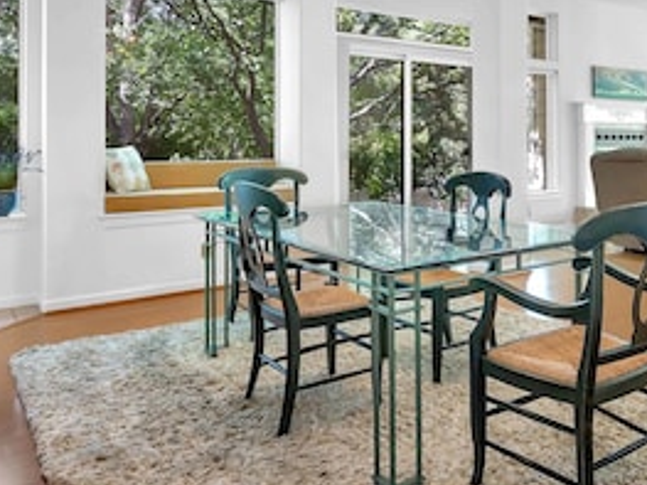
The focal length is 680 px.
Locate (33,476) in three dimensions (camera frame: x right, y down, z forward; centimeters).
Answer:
(-90, 73, 261)

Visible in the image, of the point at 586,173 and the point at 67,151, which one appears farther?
the point at 586,173

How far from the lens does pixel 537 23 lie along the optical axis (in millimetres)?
7125

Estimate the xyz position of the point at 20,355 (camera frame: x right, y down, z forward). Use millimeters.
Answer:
(-1419, 511, 3822)

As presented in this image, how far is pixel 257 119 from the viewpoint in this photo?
5.69m

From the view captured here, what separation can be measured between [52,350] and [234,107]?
2.44 m

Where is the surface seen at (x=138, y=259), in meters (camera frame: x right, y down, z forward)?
(-1.19, 0.07, 5.05)

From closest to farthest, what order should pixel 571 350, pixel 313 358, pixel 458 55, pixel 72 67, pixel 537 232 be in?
pixel 571 350
pixel 537 232
pixel 313 358
pixel 72 67
pixel 458 55

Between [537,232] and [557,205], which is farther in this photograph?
[557,205]

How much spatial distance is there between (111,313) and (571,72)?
535 centimetres

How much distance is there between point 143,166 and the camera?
5299 millimetres

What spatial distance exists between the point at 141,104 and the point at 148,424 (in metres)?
3.06

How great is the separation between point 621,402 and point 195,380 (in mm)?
1825

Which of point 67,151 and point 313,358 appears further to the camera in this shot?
point 67,151

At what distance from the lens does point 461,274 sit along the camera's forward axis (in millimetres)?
4495

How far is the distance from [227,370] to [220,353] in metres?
0.28

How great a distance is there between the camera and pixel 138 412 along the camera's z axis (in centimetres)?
297

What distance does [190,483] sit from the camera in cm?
237

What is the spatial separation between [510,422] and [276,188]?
329 cm

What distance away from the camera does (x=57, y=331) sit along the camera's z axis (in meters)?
4.34

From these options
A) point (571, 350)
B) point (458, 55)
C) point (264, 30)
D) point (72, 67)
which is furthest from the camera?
point (458, 55)

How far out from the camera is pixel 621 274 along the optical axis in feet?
6.63

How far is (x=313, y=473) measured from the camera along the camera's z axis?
236cm
